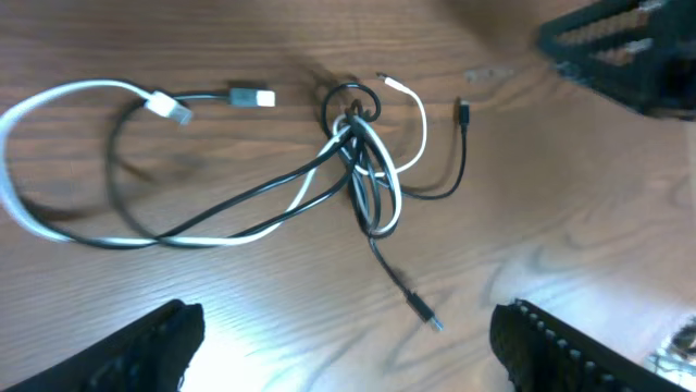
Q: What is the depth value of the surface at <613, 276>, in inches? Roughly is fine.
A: about 21 in
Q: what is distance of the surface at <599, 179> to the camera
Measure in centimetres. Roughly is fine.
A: about 52 cm
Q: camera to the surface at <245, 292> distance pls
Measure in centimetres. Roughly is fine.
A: about 28 cm
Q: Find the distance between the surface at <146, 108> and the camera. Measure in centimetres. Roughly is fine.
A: about 25 cm
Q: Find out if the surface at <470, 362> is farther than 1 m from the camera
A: no
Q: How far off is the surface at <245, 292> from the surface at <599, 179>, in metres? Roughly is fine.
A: about 0.52 m
